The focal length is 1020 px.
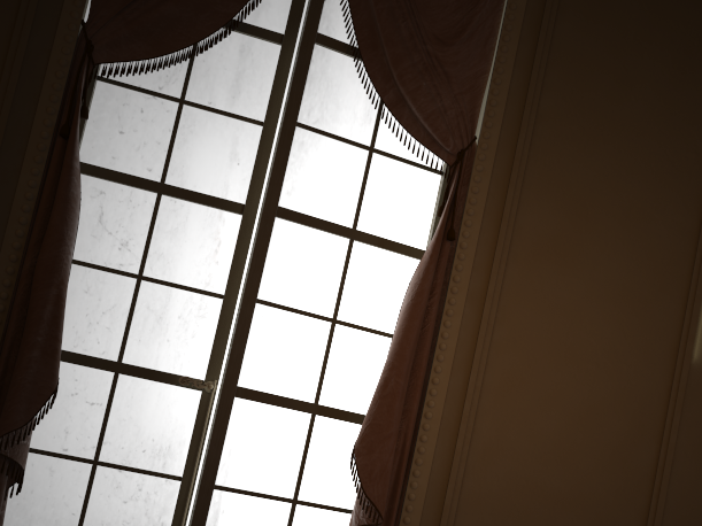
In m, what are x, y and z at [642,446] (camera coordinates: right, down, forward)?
(0.94, 0.59, 3.19)

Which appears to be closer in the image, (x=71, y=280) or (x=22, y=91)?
(x=22, y=91)

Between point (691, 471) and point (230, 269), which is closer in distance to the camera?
point (691, 471)

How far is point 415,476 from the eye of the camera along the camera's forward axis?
3.27 m

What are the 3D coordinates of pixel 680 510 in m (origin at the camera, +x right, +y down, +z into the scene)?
(1.05, 0.78, 3.11)

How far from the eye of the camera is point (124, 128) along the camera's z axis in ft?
11.8

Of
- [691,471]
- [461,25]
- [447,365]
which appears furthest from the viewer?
[461,25]

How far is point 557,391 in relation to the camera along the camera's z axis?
10.8 ft

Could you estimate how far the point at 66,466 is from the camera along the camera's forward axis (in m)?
3.39

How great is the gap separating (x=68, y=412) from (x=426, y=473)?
3.90 feet

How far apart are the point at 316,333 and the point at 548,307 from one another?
795mm

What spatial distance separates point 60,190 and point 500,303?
4.62ft

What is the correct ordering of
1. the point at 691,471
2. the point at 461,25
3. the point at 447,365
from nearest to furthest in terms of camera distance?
the point at 691,471 → the point at 447,365 → the point at 461,25

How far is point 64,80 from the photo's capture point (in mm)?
3319

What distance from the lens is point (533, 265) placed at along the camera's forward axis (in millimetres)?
3394

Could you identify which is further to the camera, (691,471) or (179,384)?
(179,384)

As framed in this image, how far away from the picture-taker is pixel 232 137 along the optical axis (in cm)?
365

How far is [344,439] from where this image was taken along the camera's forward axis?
3.50 m

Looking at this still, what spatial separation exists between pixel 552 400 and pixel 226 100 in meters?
1.52

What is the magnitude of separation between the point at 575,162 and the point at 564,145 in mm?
70

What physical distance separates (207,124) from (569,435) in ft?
5.33

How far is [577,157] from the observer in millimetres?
3457

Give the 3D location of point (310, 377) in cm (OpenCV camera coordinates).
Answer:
(-14, 39, 349)
